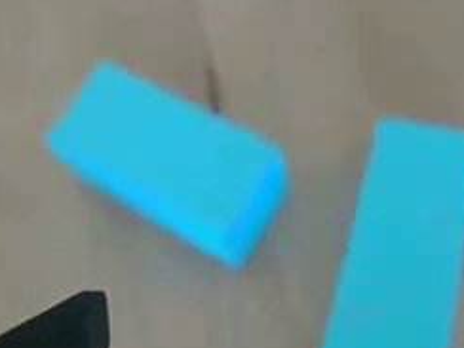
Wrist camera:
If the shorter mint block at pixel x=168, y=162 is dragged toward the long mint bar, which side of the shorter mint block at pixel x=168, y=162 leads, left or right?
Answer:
Right
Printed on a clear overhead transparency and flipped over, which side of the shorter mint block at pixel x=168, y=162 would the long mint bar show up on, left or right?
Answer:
Left
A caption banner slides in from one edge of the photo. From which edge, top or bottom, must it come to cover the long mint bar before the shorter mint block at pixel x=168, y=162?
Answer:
Bottom
